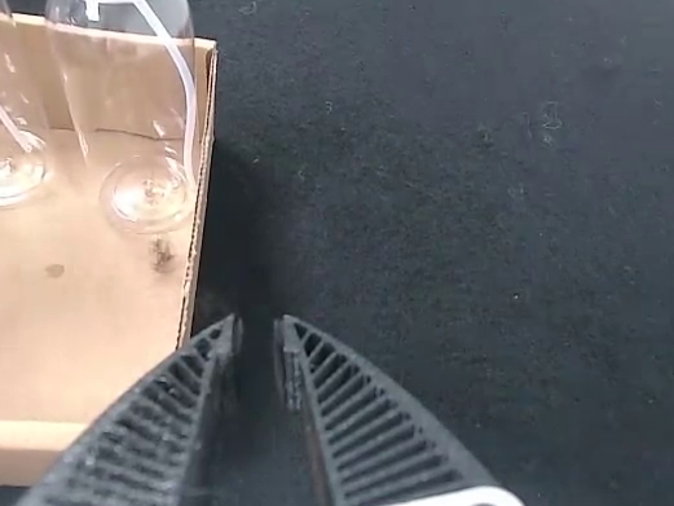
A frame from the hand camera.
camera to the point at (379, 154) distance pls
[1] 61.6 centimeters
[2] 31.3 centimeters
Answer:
[2]
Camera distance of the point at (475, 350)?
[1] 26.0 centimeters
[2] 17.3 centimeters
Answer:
[1]
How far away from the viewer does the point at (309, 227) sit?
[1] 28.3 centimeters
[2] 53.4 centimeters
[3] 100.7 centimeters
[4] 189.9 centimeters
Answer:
[1]
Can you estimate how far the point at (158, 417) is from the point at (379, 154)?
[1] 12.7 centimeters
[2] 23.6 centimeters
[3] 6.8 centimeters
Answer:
[2]
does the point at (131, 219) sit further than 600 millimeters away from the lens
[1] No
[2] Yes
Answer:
[1]
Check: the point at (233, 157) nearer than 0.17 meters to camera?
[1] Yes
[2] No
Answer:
[2]
